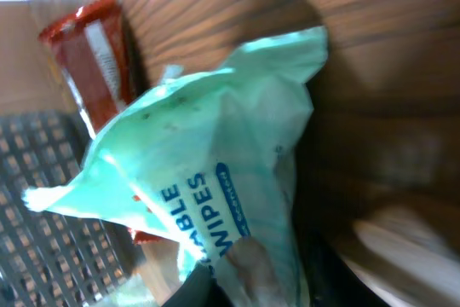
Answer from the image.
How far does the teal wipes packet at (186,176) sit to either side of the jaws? left 0.7 in
